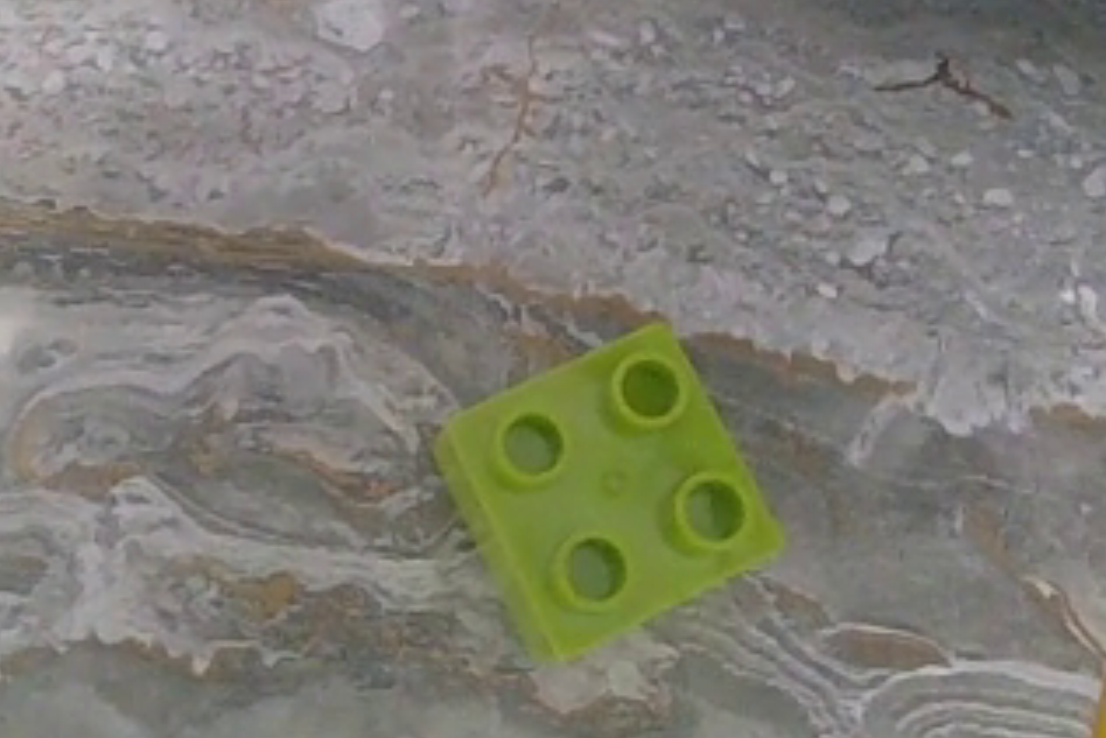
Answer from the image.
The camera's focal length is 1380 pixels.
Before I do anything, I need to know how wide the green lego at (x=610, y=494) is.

I'd say 3.3 cm.

